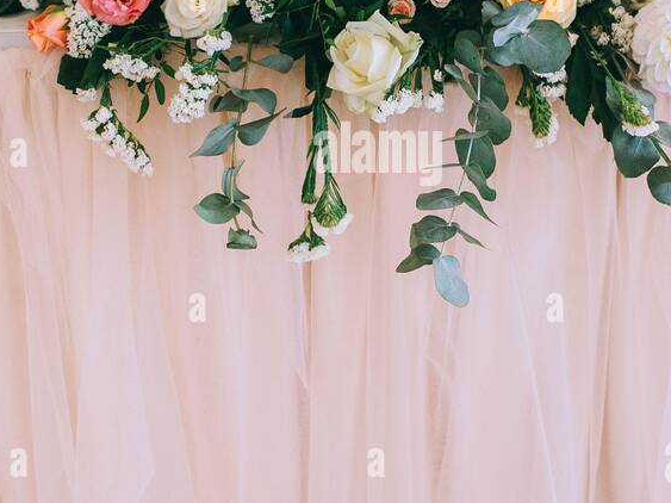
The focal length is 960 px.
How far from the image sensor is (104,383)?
1.00 m

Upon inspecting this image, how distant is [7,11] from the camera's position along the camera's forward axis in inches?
36.6

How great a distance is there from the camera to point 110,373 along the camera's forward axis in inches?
39.3

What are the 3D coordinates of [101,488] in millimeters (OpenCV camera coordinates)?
(-245, 248, 1036)

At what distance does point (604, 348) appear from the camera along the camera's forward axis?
1034 millimetres

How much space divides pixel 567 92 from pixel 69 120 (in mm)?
460

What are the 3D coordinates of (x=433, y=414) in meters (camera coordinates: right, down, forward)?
(0.11, 0.18, 1.05)

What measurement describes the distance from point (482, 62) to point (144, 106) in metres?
0.29

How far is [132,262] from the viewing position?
0.98m

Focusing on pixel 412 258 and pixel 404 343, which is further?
pixel 404 343

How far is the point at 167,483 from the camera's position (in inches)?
41.9

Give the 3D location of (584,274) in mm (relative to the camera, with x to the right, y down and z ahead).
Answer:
(260, 24, 992)

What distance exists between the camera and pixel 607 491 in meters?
1.14

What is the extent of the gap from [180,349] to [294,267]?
16 cm

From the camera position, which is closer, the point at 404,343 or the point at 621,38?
the point at 621,38

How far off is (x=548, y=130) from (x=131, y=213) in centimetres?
42

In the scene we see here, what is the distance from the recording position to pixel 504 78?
88 centimetres

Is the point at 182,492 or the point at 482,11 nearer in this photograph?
the point at 482,11

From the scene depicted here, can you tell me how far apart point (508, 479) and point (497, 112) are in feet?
1.49

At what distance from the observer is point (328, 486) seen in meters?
1.06

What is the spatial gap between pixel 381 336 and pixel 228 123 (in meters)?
0.30
